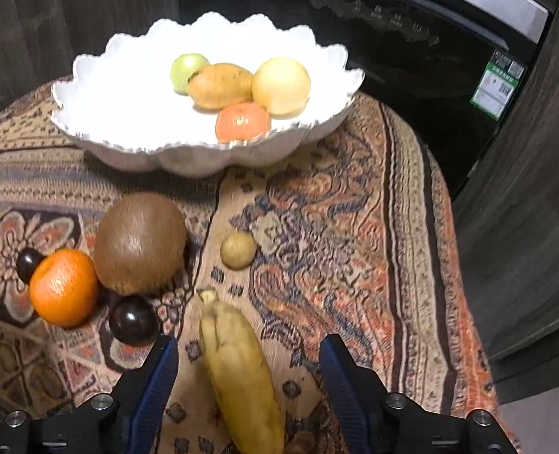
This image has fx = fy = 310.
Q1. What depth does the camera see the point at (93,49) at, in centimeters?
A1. The depth is 43.5 cm.

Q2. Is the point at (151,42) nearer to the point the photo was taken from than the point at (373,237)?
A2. No.

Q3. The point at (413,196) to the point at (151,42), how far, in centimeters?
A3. 34.1 cm

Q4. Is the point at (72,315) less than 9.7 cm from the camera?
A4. No.

